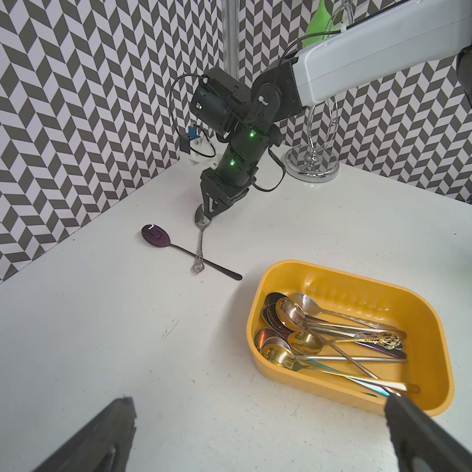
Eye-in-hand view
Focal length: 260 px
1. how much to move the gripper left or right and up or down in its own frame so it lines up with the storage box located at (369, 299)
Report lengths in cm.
19.8 centimeters right and 16.1 centimeters down
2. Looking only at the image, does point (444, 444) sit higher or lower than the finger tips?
lower
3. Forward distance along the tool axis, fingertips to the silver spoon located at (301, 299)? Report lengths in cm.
around 26.9 centimeters
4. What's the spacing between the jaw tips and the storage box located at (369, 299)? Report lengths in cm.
around 37.2 centimeters
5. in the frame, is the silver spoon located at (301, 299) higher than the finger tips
yes
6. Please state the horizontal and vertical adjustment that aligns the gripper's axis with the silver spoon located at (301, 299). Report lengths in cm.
9.3 centimeters right and 16.0 centimeters down
